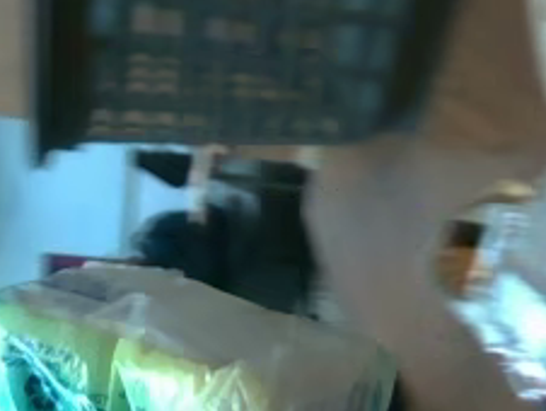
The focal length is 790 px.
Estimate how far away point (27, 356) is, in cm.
10.3
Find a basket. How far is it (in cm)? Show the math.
Location: (242, 10)
Endpoints: (37, 25), (443, 25)
Span in pixels = 443 - 37 = 406 px
Actual span: about 27.0 cm
Depth = focal length * actual span / span in pixels = 790 * 27.0 / 406 = 52.5 cm
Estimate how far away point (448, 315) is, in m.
0.50
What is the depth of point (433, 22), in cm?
53.4
